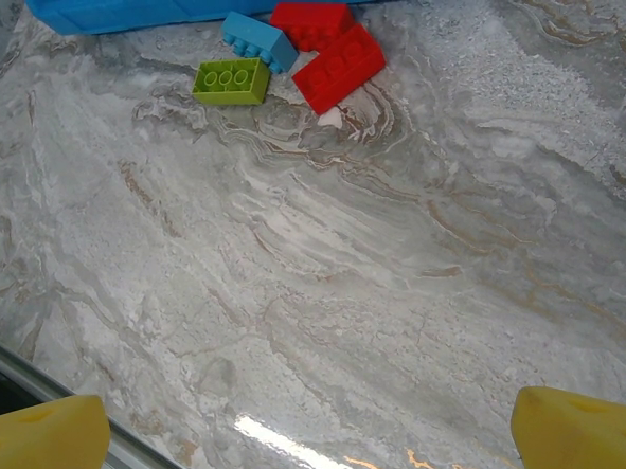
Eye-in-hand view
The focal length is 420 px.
Question: The lime green lego at pixel (225, 82) sits on which side of the fingers, left or right?
Answer: left

Question: The red lego at pixel (354, 57) sits on which side of the fingers, left or right?
Answer: right

Question: The blue brick at pixel (253, 37) sits on which side of the fingers, left or right?
Answer: left

Question: how far in front of the tool tip is the lime green lego at pixel (225, 82), along the approach
Measure in centimetres. No need to be exact. Leave out the unit.
Answer: 31

Question: How far ahead of the fingertips is the blue brick at pixel (253, 37), measured along the gripper's pointing direction? Measure in centimetres. No need to be exact. Leave out the unit.
Answer: 31

Question: How much further along its pointing direction must the tool tip go to reach the level of the red lego at pixel (354, 57)? Measure in centimetres. No need to be exact. Leave out the unit.
Answer: 26

